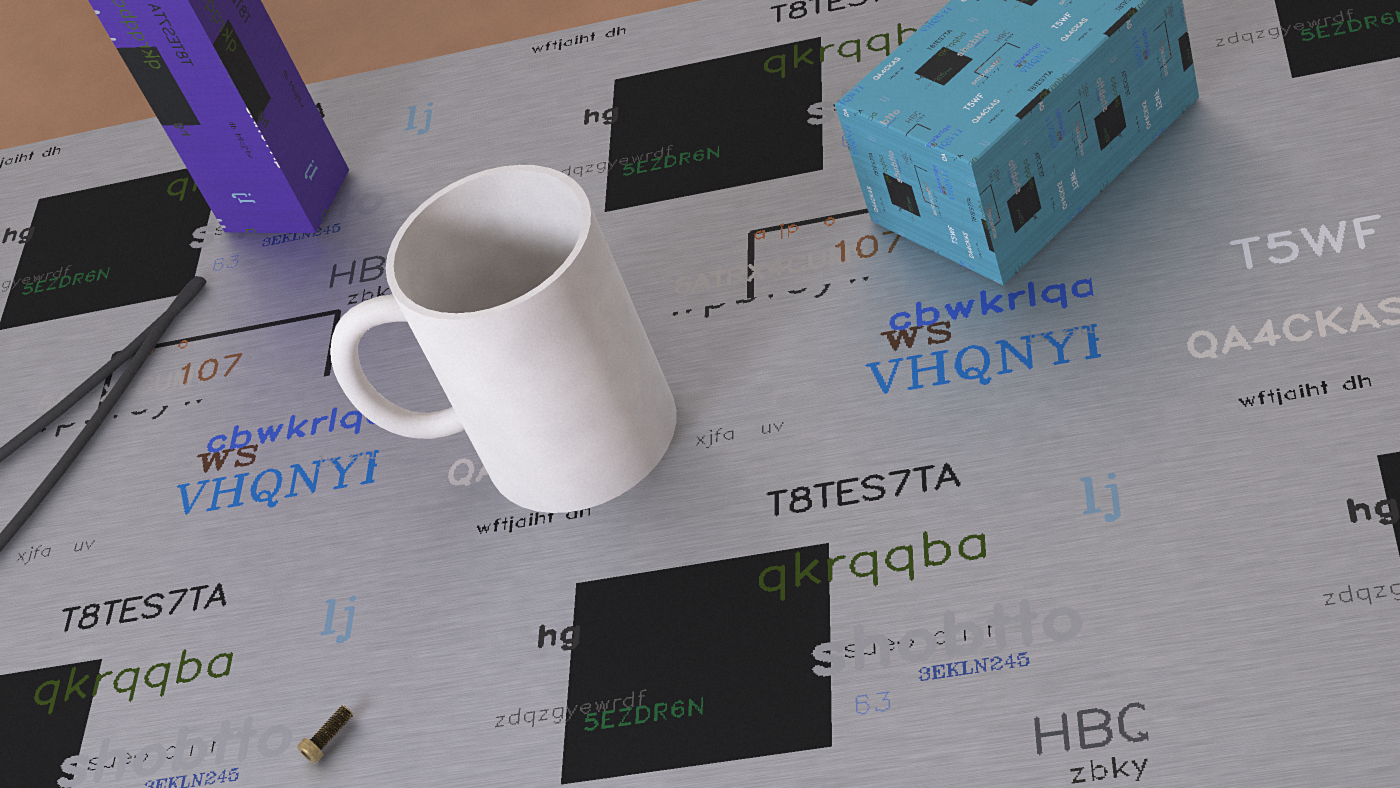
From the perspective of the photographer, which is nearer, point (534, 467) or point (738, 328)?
point (534, 467)

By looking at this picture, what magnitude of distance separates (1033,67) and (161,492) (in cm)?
38.3

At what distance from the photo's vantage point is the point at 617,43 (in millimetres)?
1069

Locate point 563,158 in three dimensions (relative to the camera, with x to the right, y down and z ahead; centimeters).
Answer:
(-5.9, -10.2, 102.5)

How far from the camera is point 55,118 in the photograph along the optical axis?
2.705 m

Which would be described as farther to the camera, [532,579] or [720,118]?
[720,118]

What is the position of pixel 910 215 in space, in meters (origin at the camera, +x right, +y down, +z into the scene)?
(0.081, -0.069, 0.915)

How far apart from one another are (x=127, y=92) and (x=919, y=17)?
6.054 feet

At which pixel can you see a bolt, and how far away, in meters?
(324, 735), 0.836 meters

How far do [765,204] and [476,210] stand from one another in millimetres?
147

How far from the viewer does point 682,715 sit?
0.806 m

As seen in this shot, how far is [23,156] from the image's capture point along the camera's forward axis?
1141 mm

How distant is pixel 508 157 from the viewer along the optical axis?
1.036 meters

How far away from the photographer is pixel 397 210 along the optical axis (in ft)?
3.390

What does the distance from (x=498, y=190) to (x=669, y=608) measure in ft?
0.540

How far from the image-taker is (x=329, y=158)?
1045 mm

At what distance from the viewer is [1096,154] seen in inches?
35.66

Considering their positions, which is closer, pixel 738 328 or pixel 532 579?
pixel 532 579
